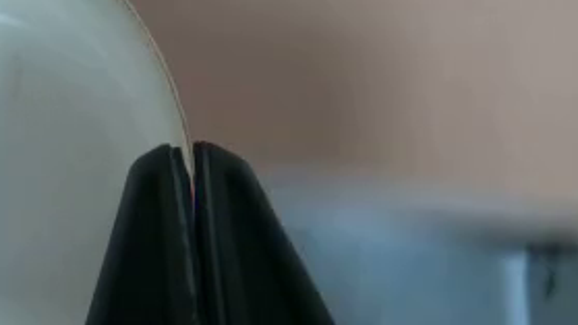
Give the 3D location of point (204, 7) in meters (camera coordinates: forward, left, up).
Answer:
(0.211, 0.027, 0.048)

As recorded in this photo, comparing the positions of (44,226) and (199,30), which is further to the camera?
(199,30)

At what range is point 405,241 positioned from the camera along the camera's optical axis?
96.3 cm

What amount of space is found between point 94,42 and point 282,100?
0.070 metres

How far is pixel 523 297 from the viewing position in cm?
92.9

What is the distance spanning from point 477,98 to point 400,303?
2.545 feet

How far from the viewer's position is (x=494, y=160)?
0.646 ft

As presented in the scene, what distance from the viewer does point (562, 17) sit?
0.204 meters

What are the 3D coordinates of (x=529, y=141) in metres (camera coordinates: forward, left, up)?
(0.197, -0.061, 0.005)

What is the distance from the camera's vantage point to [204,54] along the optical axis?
20.8cm

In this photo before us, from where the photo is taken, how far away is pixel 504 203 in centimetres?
19.4

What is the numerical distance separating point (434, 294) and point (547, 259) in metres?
0.225

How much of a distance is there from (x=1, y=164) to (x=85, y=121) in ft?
0.081

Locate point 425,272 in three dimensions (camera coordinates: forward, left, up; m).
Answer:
(0.946, -0.172, -0.144)

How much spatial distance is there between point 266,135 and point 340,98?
23mm

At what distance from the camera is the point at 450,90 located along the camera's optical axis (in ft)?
0.662

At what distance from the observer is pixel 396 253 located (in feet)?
3.126

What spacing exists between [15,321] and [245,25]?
111mm

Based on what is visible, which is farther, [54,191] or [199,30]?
[199,30]

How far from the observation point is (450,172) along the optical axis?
0.197 meters
